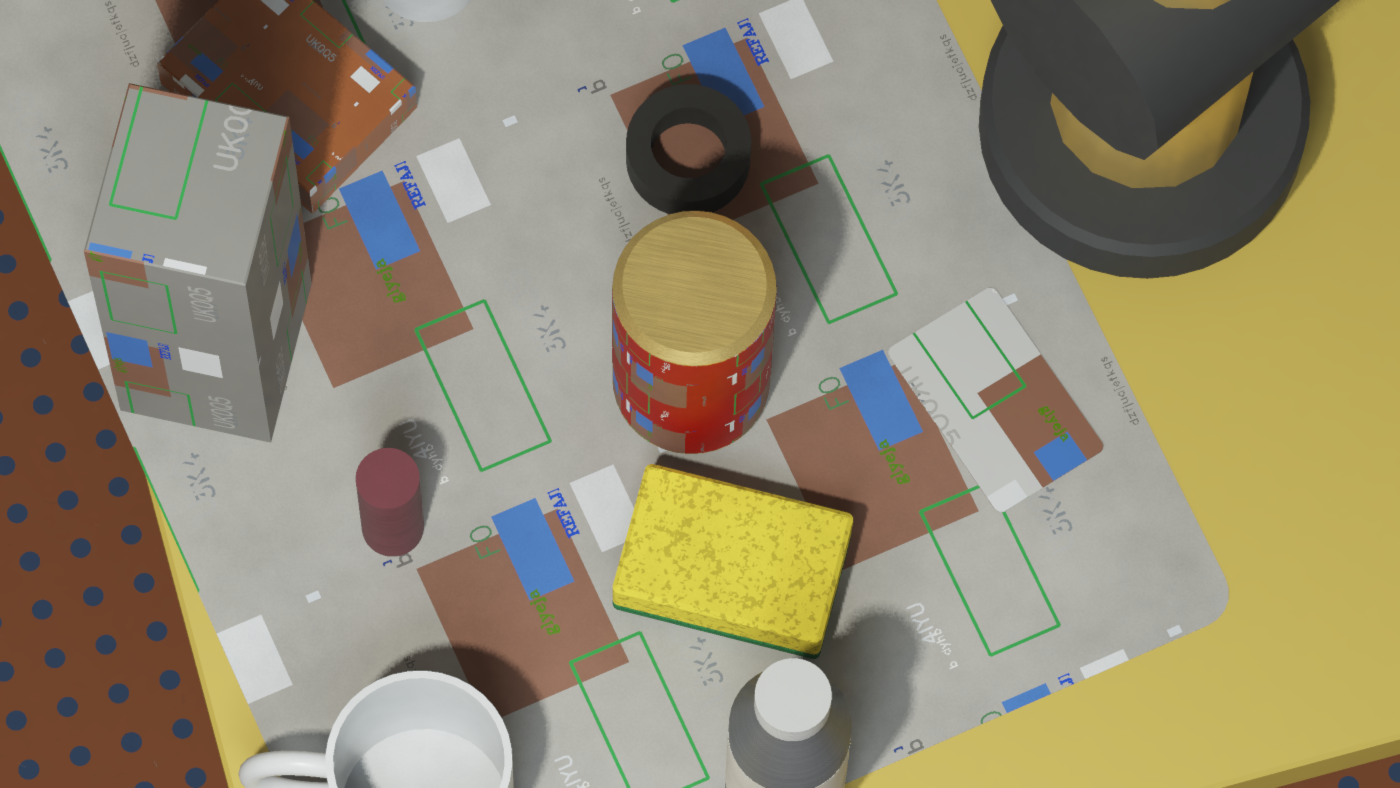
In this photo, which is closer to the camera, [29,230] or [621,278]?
[621,278]

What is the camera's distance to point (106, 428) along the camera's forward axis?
11.470 feet

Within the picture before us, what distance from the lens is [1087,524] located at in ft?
8.75

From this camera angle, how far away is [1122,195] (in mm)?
2677

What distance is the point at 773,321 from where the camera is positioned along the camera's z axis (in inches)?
101.95

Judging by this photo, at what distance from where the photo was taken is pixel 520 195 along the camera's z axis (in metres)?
2.71

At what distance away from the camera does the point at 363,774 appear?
8.610 feet

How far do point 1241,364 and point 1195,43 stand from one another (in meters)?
0.23

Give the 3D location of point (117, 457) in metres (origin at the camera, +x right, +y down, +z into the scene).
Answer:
(-0.318, 0.035, 3.491)

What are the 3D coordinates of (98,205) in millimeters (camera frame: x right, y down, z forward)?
(-235, -74, 2498)

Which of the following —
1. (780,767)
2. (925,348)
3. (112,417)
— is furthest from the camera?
(112,417)

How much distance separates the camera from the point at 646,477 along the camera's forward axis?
2.64 meters

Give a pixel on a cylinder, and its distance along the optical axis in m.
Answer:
(390, 502), 2.597 m

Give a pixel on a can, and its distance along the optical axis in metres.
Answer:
(692, 331), 2.563 metres

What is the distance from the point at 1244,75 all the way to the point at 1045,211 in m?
0.16

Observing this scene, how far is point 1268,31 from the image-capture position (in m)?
2.53

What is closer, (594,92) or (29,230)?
(594,92)

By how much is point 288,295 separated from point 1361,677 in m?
0.47

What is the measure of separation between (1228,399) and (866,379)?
0.15 meters
